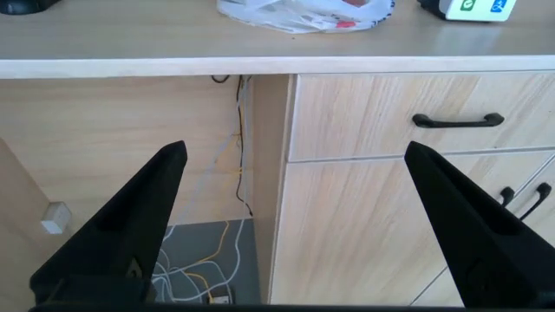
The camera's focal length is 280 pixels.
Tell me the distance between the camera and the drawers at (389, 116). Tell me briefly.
36.6 cm or so.
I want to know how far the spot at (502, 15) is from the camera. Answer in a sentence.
Its depth is about 41.5 cm.
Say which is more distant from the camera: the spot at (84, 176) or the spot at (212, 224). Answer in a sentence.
The spot at (212, 224) is farther.
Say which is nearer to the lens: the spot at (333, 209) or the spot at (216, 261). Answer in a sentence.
That's the spot at (333, 209).
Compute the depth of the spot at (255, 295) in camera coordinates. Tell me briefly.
Maybe 104.3 cm.
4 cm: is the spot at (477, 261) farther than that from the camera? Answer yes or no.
yes
